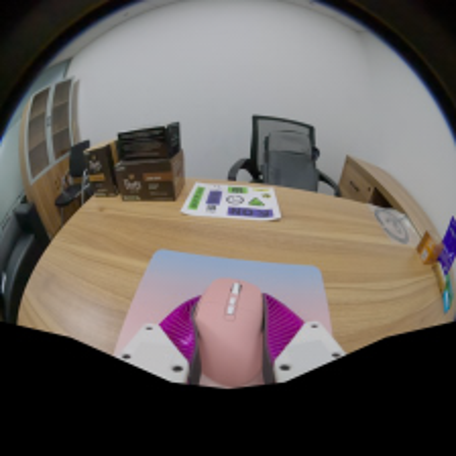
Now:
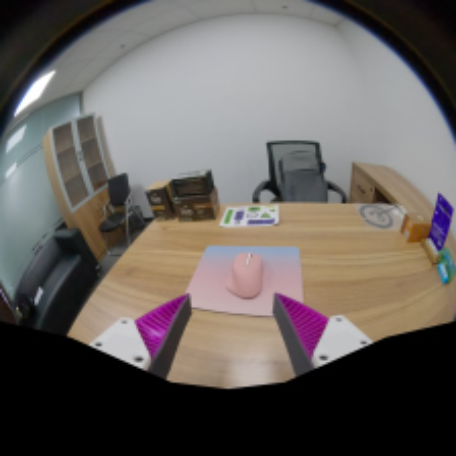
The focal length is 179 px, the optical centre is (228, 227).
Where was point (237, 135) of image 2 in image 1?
[217, 105]
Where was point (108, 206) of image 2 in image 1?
[67, 177]
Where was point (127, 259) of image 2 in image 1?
[48, 257]
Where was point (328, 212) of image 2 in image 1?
[342, 211]
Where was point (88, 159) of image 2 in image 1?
[56, 125]
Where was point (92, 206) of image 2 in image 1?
[51, 177]
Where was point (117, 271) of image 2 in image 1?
[37, 276]
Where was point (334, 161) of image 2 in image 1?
[323, 151]
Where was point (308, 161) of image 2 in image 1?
[300, 144]
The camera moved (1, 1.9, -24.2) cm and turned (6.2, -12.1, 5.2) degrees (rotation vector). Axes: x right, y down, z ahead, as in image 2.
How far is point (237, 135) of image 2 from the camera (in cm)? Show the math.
In image 1: (217, 105)
Lens distortion: too large to triangulate
Estimated depth ~ 155.7 cm
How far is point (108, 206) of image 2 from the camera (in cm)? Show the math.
In image 1: (67, 177)
Lens distortion: too large to triangulate
Estimated depth ~ 197.2 cm
